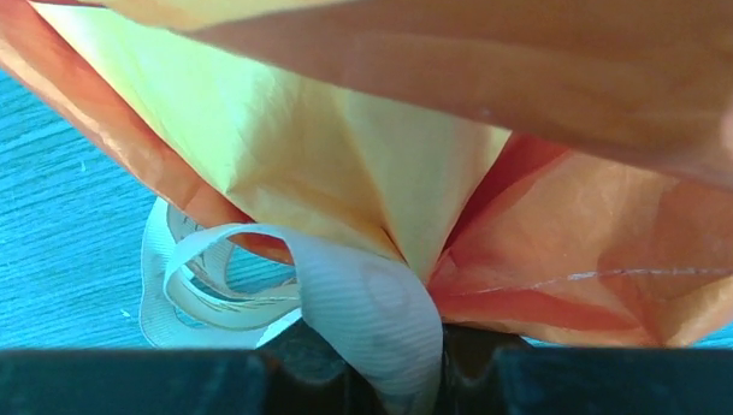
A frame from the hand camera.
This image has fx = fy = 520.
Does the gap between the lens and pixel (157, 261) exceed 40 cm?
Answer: No.
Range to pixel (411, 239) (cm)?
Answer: About 10.5 cm.
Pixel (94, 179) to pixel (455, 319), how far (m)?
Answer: About 0.138 m.
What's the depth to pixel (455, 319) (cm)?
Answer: About 9.4 cm.
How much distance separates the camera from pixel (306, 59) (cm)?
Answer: About 10.6 cm.
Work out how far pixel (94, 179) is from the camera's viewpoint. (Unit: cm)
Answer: About 18.0 cm.
